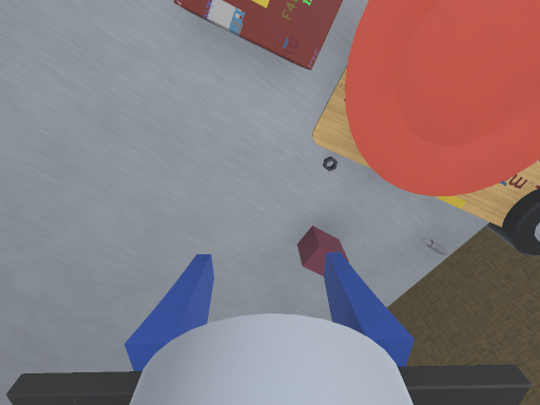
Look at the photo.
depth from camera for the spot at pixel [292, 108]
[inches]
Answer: 10.8 in
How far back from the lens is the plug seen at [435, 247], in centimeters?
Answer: 35.5 cm
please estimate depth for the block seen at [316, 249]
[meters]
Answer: 0.306 m
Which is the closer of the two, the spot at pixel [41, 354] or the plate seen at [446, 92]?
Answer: the plate seen at [446, 92]
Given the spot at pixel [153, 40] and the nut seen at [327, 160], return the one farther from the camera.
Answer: the nut seen at [327, 160]
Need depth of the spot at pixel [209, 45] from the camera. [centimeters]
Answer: 24.7 cm
